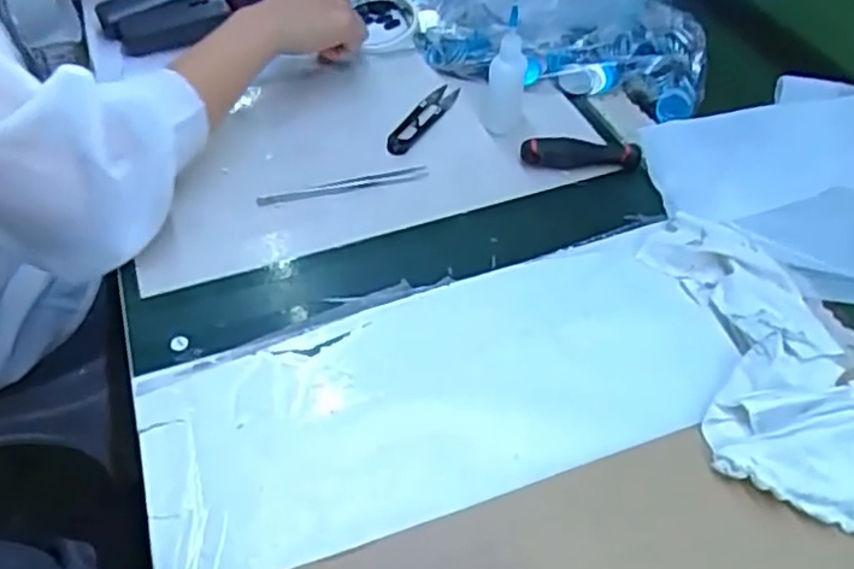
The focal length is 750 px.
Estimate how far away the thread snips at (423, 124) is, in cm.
63.6
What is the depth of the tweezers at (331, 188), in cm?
57.7
